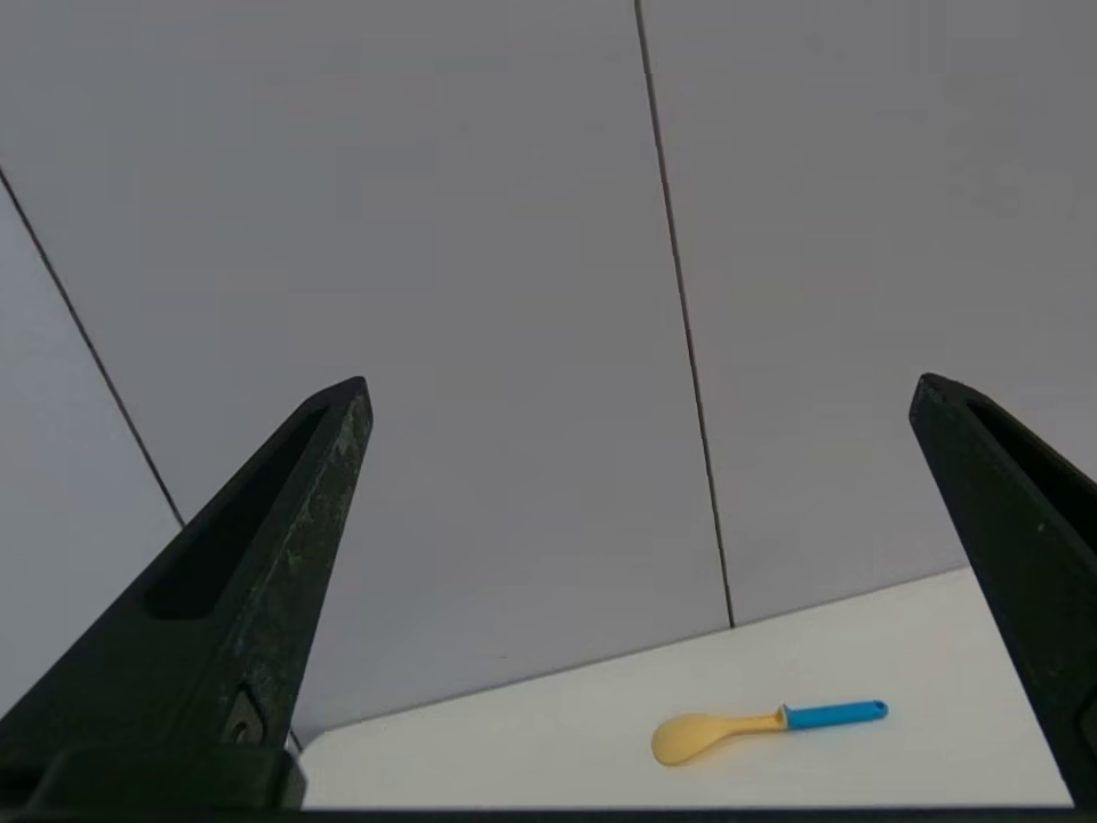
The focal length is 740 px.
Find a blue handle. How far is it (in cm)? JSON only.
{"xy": [851, 712], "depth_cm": 55.1}
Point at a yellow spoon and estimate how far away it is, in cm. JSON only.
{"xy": [689, 733], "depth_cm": 56.5}
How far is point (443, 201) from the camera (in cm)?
47.8
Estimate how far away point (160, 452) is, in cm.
52.4
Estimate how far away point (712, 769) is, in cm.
54.2
